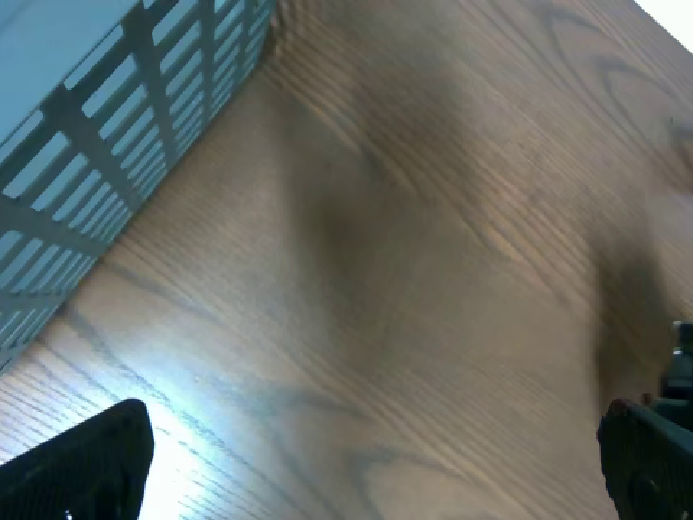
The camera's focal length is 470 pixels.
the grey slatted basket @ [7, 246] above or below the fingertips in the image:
above
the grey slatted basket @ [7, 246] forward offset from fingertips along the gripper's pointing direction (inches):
3.8
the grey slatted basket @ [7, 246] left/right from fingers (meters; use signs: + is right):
-0.143
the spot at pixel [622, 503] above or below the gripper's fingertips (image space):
below
